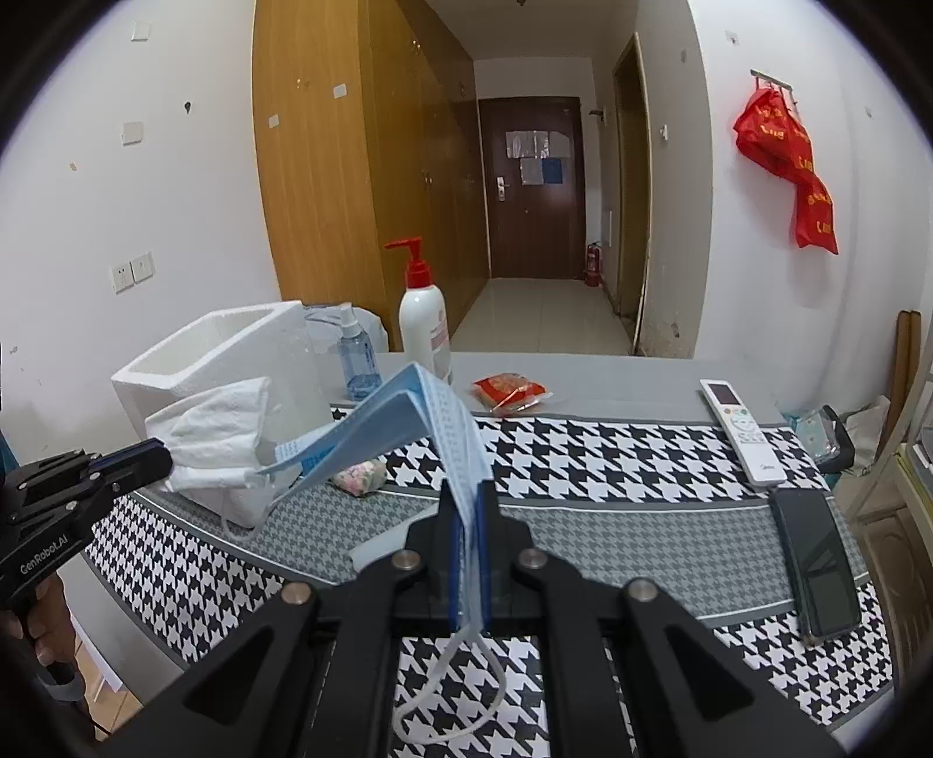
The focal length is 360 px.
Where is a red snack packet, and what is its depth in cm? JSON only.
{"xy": [511, 391], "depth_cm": 40.6}
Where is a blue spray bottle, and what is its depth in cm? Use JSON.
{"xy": [357, 362], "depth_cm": 43.8}
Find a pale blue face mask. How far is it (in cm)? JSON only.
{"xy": [403, 420], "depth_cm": 12.8}
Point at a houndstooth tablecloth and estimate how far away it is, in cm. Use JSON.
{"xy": [583, 449], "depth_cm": 34.6}
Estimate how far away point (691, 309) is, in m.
1.190
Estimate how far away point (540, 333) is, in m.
2.463
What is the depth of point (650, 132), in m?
1.325
